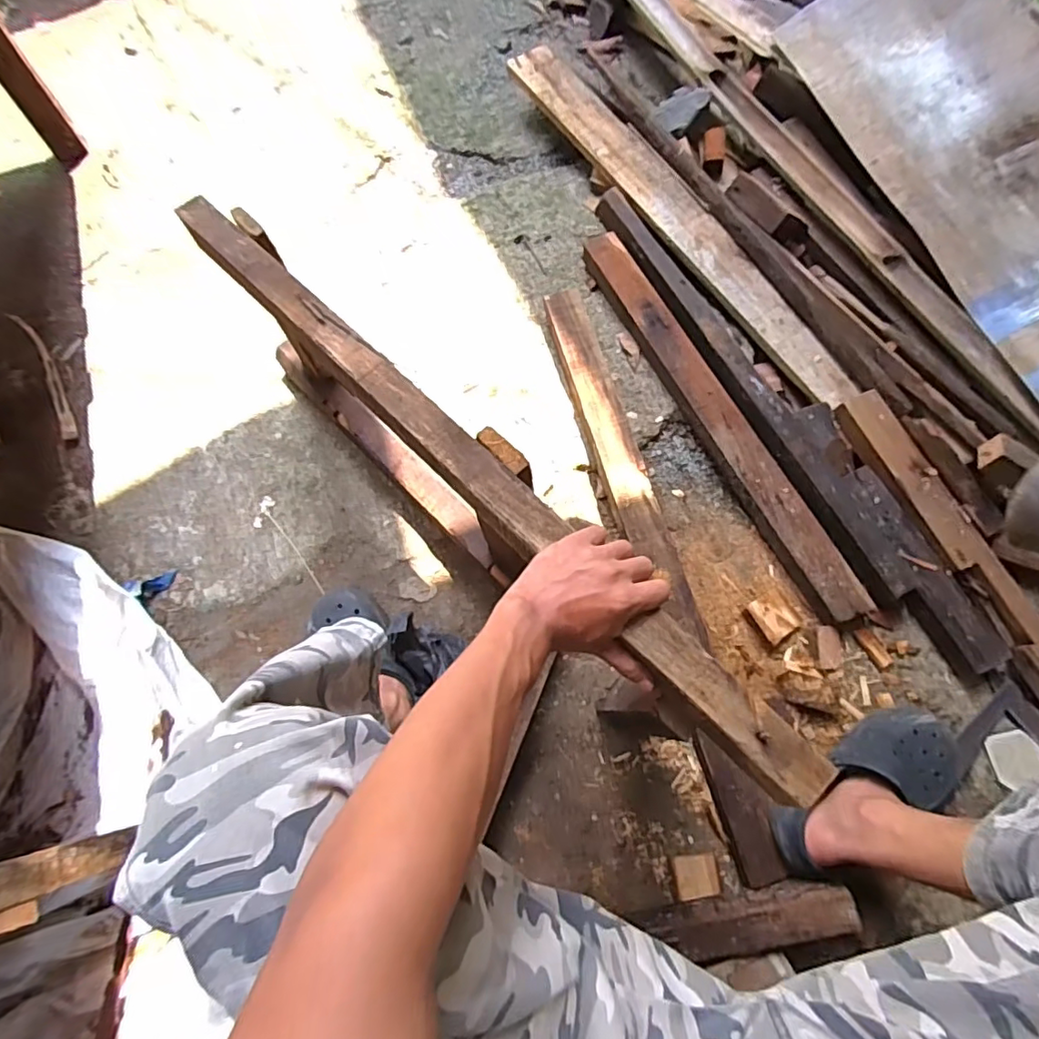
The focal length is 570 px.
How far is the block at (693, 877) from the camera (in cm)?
72.0
